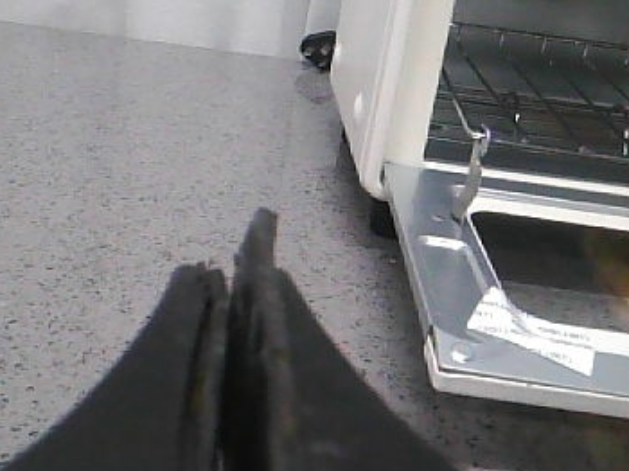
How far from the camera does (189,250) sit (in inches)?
15.54

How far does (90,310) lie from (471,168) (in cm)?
16.0

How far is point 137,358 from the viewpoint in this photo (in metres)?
0.09

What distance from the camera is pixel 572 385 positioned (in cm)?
27.6

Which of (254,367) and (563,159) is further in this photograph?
(563,159)

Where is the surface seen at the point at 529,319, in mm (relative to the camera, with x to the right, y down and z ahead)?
(71, 27, 307)

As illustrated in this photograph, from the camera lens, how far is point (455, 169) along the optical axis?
1.365 ft

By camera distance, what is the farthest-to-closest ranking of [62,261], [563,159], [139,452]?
[563,159] → [62,261] → [139,452]

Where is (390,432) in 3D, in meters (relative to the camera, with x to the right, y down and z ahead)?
(0.007, 0.017, 0.081)

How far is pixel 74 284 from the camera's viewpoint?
349 millimetres

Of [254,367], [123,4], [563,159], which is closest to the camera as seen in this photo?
[254,367]

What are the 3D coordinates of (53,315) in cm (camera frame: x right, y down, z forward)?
(-9.7, 3.0, 32.6)

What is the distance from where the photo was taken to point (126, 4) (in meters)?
0.74

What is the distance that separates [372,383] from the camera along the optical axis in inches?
12.69

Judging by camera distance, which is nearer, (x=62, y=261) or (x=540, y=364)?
(x=540, y=364)

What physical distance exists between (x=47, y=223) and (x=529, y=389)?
0.23 m

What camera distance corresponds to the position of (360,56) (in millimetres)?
456

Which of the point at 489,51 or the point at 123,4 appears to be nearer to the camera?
the point at 489,51

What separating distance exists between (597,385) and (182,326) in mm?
205

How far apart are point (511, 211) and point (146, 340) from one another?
12.19 inches

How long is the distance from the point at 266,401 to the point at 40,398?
0.695 ft

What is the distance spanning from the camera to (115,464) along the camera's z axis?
0.07 m

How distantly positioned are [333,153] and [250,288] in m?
0.45
